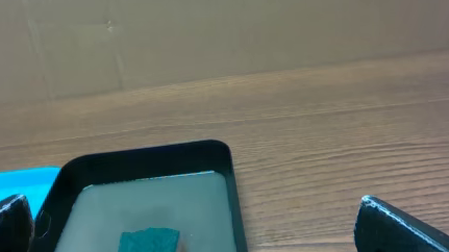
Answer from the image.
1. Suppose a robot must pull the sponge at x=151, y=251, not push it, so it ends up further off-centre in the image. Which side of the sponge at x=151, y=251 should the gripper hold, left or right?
left
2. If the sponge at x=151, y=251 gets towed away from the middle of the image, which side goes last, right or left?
right
